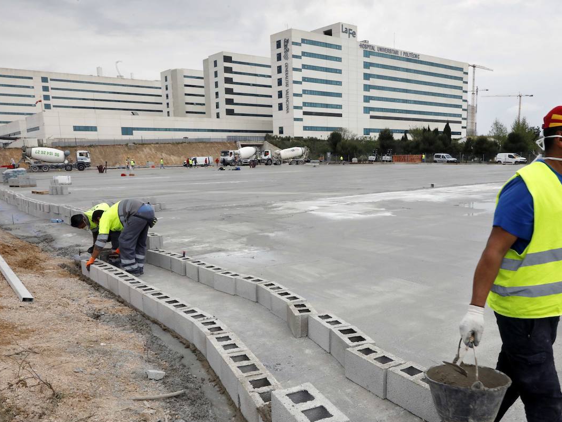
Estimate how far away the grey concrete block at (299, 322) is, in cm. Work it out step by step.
Endpoints: (300, 302), (300, 337)
Actual size ≈ 36.1 cm
Size in the image = 337 - 302 = 35 px
Focal length ≈ 480 px
Depth = focal length × actual size / size in the image = 480 × 36.1 / 35 = 495.1 cm
